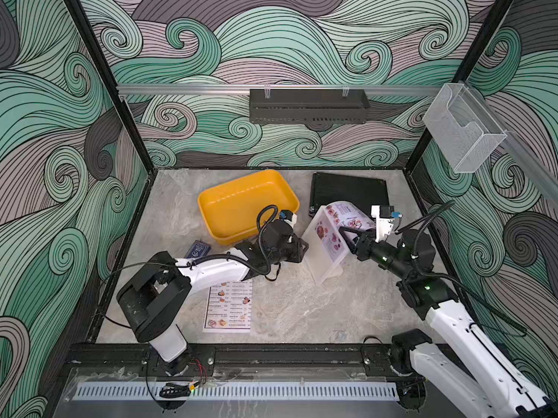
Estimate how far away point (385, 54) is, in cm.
89.4
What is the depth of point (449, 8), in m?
0.79
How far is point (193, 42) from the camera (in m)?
0.87
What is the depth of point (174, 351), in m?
0.61
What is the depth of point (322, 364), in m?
0.76
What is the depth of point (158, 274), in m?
0.51
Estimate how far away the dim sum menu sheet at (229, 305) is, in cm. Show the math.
Actual size ≈ 14.4 cm
Endpoints: (206, 305), (252, 305)
Size in pixels = 252 - 206 = 46 px
Focal length ≈ 270 px
Distance = focal length × actual size / size in pixels = 270 × 14.4 / 46 = 84.5 cm
